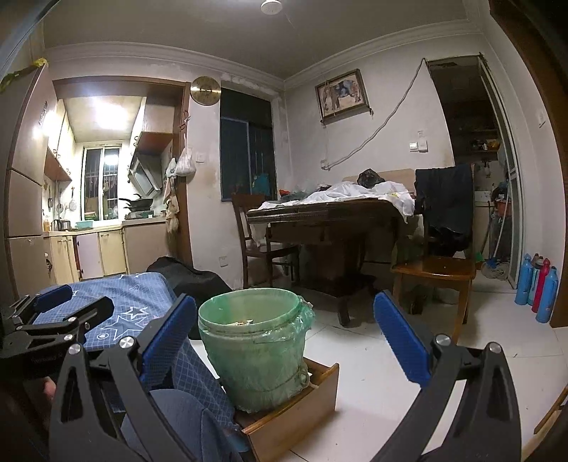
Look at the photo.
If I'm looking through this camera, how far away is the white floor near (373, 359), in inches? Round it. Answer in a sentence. Seen from the camera, the white floor near (373, 359) lies at a depth of 33 in.
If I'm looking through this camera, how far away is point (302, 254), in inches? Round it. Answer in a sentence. Seen from the camera, point (302, 254) lies at a depth of 83 in.
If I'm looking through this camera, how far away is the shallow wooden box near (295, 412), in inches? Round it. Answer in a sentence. Seen from the camera, the shallow wooden box near (295, 412) lies at a depth of 16 in.
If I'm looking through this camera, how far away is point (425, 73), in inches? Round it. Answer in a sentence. Seen from the camera, point (425, 73) lies at a depth of 50 in.
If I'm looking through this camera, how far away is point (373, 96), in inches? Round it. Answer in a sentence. Seen from the camera, point (373, 96) lies at a depth of 67 in.
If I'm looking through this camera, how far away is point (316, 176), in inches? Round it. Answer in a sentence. Seen from the camera, point (316, 176) lies at a depth of 93 in.
